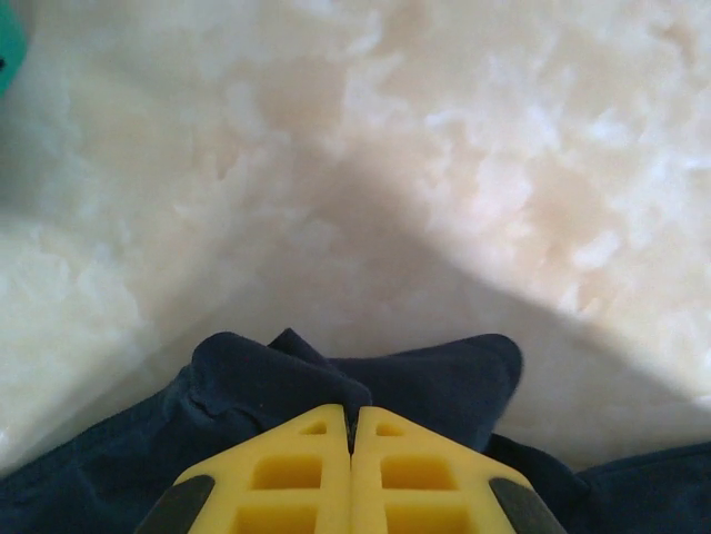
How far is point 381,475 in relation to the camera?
0.07m

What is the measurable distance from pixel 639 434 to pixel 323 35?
0.799 ft

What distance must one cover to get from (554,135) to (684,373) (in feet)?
0.45

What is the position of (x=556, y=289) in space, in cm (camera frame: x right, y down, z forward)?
(9.9, 0.9, 20.7)

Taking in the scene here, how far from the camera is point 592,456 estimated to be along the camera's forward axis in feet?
0.71

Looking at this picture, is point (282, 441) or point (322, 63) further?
point (322, 63)

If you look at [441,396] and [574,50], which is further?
[574,50]

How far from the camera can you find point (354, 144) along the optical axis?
0.19 m

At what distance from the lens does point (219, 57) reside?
18.4 cm

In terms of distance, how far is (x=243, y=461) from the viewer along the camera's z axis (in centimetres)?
6.9

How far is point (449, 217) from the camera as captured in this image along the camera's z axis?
19.9 cm

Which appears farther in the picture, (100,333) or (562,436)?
(562,436)

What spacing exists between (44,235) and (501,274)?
20.1 centimetres

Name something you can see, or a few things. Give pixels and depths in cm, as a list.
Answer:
- navy t-shirt (444, 373): 18.3 cm

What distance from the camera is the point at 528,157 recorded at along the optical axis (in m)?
0.20

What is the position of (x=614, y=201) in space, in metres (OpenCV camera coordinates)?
(0.127, -0.033, 0.207)

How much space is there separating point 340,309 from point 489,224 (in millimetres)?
79

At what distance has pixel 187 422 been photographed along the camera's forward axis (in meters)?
0.17
